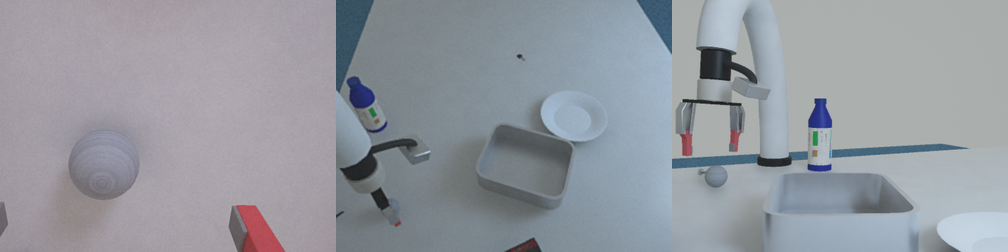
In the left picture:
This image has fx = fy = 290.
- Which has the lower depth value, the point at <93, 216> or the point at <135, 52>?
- the point at <135, 52>
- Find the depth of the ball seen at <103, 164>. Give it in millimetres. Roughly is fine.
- approx. 156 millimeters
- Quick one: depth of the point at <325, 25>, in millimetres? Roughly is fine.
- approx. 183 millimeters
